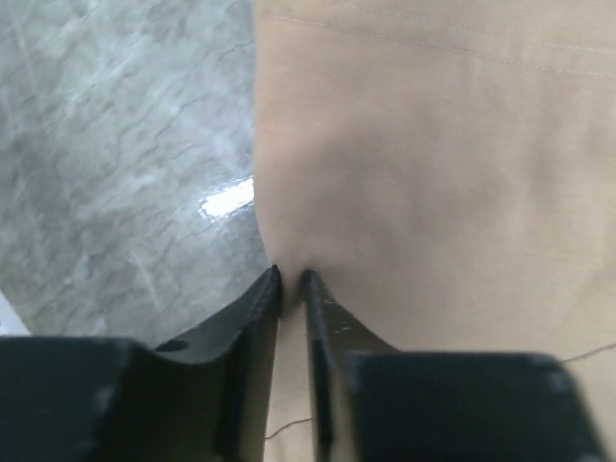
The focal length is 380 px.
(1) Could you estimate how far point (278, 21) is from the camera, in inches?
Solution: around 5.1 in
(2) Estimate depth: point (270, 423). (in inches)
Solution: around 6.6 in
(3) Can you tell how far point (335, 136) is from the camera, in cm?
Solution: around 13.6 cm
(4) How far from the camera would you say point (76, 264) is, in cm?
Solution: around 15.8 cm
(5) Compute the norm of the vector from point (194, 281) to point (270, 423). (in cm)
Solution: around 7.2 cm
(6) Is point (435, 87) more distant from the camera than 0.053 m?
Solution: yep
